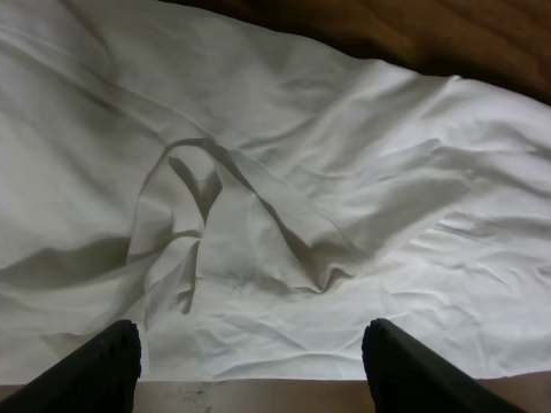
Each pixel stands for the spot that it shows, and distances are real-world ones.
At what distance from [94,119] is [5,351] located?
112 millimetres

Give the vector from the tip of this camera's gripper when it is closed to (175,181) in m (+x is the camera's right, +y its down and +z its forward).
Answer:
(-0.037, -0.045, 0.067)

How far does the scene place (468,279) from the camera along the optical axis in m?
0.25

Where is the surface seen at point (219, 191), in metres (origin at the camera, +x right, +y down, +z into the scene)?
(-0.026, -0.007, 0.170)

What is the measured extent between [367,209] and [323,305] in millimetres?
68

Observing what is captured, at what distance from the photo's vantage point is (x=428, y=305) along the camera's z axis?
0.25m

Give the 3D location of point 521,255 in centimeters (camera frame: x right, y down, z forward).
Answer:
(16.4, 3.3, 25.7)

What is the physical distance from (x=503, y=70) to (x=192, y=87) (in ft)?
0.56

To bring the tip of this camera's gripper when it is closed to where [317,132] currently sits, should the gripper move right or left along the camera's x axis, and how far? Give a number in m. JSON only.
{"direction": "right", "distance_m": 0.026}

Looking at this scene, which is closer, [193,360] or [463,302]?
[193,360]

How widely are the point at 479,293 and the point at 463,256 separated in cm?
3.8

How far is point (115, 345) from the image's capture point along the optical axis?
7.8 centimetres

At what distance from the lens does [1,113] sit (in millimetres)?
131

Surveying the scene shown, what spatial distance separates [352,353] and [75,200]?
0.19 meters

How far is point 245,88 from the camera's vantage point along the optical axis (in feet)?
0.55

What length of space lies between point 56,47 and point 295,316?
179 millimetres

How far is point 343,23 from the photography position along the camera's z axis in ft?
0.58

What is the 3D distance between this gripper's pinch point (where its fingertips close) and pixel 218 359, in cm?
13.1

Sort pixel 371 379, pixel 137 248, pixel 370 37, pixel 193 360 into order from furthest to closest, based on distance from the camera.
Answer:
pixel 193 360, pixel 370 37, pixel 137 248, pixel 371 379

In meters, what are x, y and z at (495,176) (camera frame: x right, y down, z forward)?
(0.122, -0.017, 0.214)

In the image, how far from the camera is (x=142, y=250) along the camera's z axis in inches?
6.47

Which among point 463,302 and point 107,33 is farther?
point 463,302

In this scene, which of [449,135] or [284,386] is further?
[284,386]

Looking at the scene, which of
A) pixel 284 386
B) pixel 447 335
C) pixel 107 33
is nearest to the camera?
pixel 107 33

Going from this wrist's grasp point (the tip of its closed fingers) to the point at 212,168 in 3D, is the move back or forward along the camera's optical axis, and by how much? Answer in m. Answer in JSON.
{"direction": "forward", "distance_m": 0.071}

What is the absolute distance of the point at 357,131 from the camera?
18.2 cm

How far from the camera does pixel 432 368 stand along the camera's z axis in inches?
2.70
